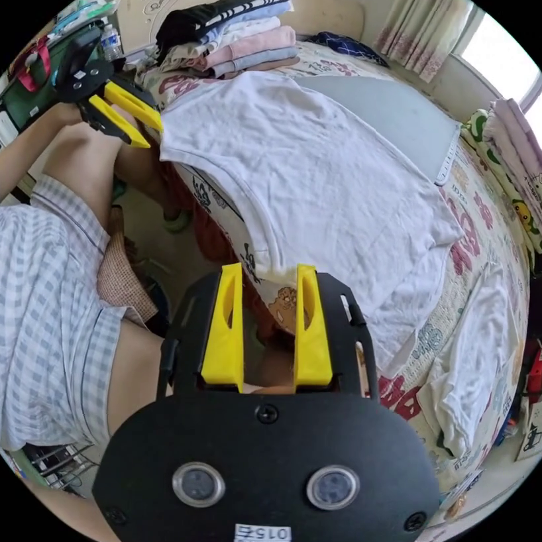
Input: is point (370, 172) more distant from the lens than point (388, 371)
Output: yes
Input: How far is point (119, 243) away from point (370, 172)?
Output: Straight line: 63.6cm.
Input: What is the distance between the camera and point (404, 354)?
Output: 24.2cm.
Input: Now find how far point (372, 278) is from point (217, 170).
Output: 29.3cm or so.
Input: i need the depth for point (372, 278)
Output: It's about 26.1cm away.
